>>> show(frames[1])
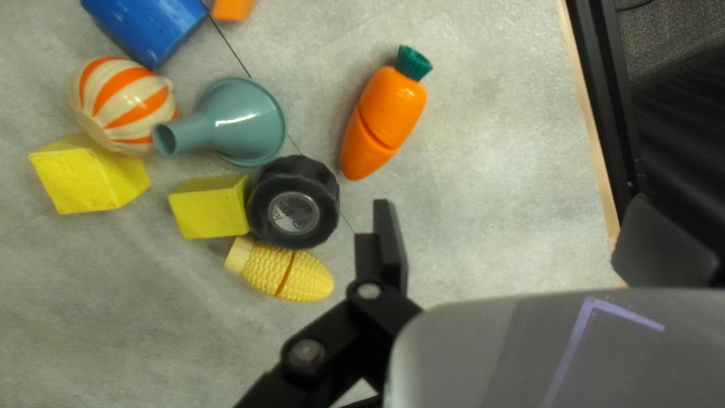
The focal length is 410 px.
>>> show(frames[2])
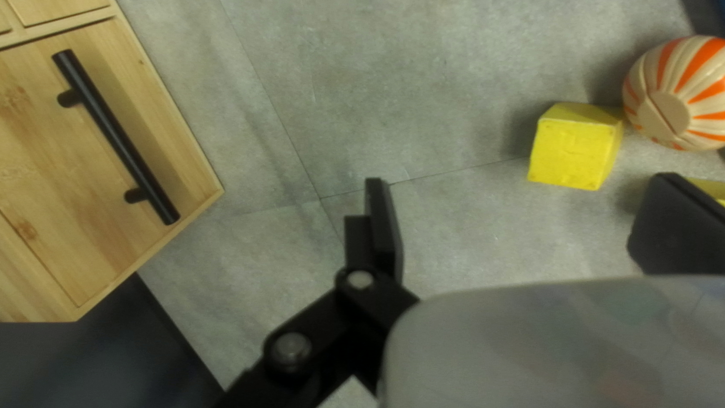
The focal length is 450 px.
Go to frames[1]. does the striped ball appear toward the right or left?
Left
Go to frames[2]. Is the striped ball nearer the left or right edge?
Right
